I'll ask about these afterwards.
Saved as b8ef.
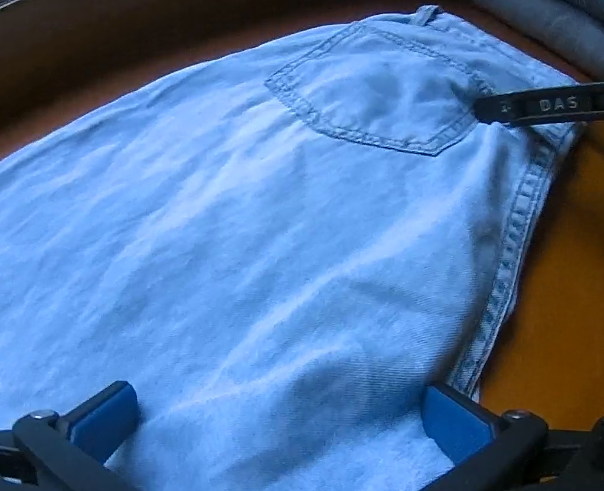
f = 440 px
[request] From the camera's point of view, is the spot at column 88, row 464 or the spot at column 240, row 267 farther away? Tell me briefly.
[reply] The spot at column 240, row 267, by depth.
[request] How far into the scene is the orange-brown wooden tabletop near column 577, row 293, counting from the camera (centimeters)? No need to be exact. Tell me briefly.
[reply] About 21 centimeters from the camera.
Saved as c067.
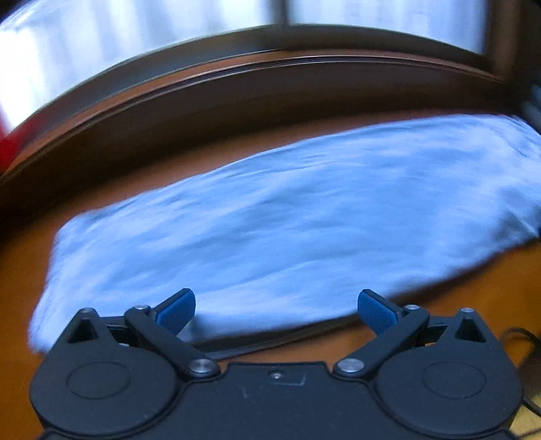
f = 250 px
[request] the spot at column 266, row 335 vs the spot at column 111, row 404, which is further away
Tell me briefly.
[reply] the spot at column 266, row 335
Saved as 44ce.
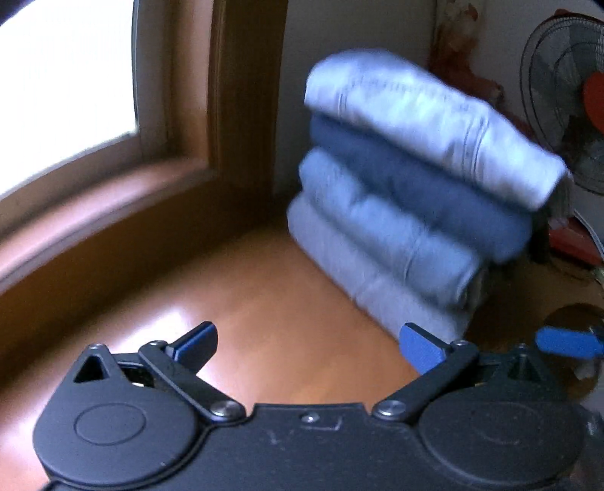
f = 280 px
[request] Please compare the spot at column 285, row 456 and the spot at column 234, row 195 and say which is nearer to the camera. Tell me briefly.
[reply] Going with the spot at column 285, row 456.
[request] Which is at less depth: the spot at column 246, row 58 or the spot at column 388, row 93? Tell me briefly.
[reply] Closer: the spot at column 388, row 93
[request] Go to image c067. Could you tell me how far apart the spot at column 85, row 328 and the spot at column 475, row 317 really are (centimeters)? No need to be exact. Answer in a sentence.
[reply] It comes to 15 centimeters.
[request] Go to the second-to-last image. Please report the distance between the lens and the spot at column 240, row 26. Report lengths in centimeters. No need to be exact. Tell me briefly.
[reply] 33 centimeters, roughly.
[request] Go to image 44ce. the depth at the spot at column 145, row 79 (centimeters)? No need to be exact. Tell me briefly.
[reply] 24 centimeters from the camera.
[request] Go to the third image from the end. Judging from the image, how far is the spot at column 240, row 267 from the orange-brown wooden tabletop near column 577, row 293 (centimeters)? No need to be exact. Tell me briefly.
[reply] Just about 18 centimeters.
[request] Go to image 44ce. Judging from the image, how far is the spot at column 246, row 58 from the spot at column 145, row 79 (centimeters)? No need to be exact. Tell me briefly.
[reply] About 13 centimeters, straight-line.
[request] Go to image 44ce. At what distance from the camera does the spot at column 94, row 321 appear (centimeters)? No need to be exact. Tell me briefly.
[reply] Around 24 centimeters.
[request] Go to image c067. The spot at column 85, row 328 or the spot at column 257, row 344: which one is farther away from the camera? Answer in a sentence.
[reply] The spot at column 257, row 344 is further.
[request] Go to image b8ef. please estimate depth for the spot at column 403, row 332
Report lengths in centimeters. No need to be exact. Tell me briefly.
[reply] Looks like 16 centimeters.
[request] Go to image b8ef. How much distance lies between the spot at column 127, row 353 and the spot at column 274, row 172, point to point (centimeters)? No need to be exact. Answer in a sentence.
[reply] The distance is about 11 centimeters.
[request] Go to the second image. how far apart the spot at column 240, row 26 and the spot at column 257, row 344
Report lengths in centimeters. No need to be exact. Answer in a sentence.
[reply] They're about 46 centimeters apart.
